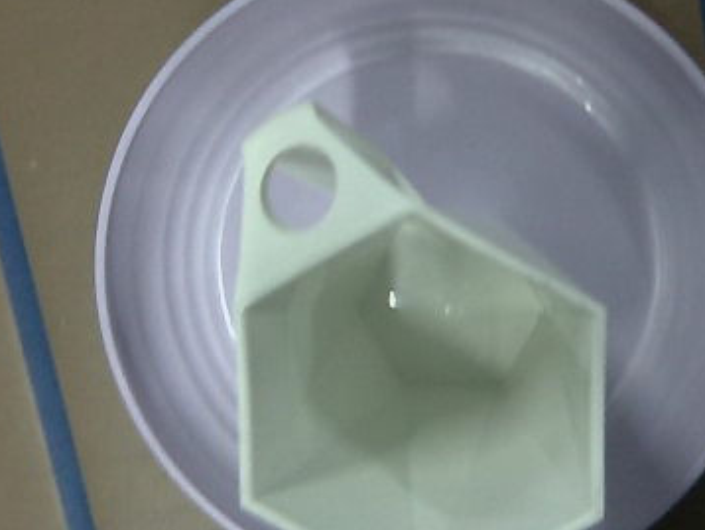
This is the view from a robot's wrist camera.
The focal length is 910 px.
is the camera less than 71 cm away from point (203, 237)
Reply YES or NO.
YES
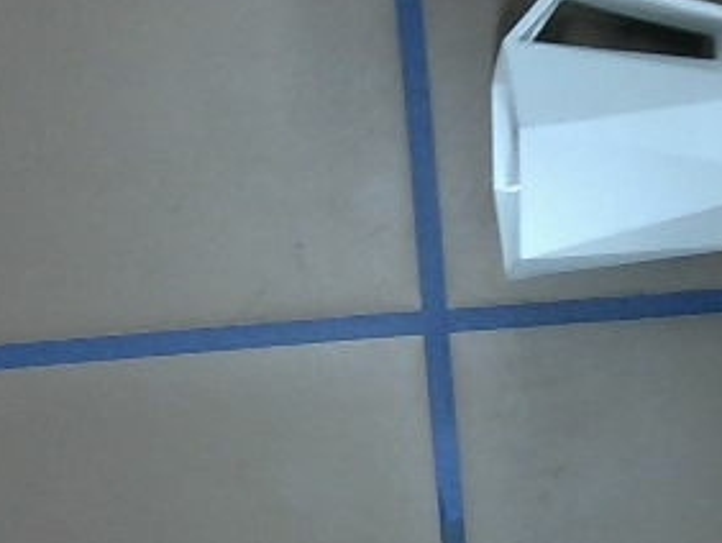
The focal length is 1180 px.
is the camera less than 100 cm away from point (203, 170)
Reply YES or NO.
YES
